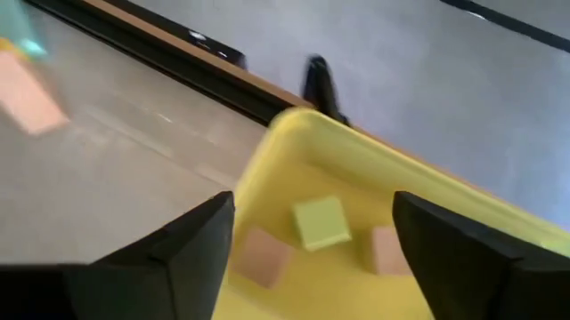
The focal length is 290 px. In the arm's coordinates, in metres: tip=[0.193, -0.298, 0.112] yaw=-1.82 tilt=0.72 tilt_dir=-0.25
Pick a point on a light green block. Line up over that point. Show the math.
Light green block: pixel (319, 214)
Where the gripper would land: (300, 233)
Offset right in the picture ~ 0.013 m
Offset up in the picture ~ 0.011 m
Picture right, in the arm's axes = (cos(yaw), sin(yaw)) = (cos(-1.82), sin(-1.82)) = (-0.247, -0.969)
Picture up, in the arm's axes = (-sin(yaw), cos(yaw)) = (0.969, -0.247)
Move = offset right * picture right + offset up * picture up = 0.013 * (-0.247, -0.969) + 0.011 * (0.969, -0.247) = (0.007, -0.015) m
Target = tip + move = (0.193, -0.298) + (0.007, -0.015) = (0.200, -0.313) m
Length of the move = sqrt(0.007**2 + (-0.015)**2) = 0.017 m
Lined up to begin with (within 0.02 m)? 0.017 < 0.02, so yes
